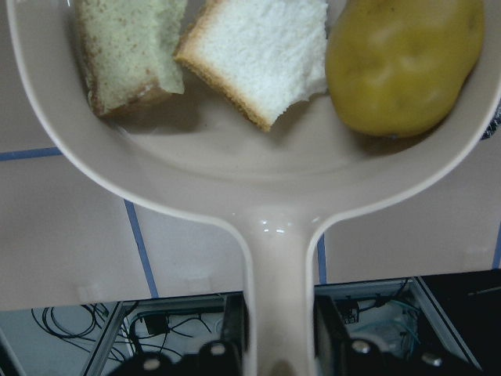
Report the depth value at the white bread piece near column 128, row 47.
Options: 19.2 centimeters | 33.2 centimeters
19.2 centimeters
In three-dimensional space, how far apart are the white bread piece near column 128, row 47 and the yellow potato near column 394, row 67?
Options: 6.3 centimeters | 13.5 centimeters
13.5 centimeters
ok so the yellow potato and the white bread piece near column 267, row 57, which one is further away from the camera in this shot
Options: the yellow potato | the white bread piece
the white bread piece
